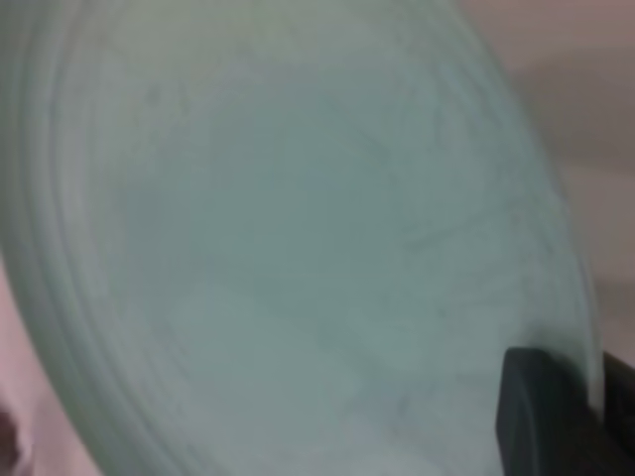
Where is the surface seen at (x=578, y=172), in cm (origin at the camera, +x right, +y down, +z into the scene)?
(6.7, -1.8, 15.2)

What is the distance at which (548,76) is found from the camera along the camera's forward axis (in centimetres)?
15.6

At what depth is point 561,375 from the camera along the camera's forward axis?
112 millimetres

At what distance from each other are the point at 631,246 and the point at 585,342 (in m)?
0.04

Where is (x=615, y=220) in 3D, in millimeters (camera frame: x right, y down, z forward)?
(73, -5, 146)

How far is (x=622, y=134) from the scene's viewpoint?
0.468 feet

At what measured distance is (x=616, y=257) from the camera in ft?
0.48

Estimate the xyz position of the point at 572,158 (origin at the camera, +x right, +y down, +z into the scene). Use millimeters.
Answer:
(65, -21, 153)

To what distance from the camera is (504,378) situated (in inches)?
4.54

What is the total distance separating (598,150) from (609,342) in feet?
0.15

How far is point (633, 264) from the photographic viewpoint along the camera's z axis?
0.14 m

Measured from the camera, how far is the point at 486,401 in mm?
132

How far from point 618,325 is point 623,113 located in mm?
50

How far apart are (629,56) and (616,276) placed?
0.169 ft

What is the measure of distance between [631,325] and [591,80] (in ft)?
0.20

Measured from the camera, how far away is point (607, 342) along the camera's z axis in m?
0.15

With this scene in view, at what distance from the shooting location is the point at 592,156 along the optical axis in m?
0.15
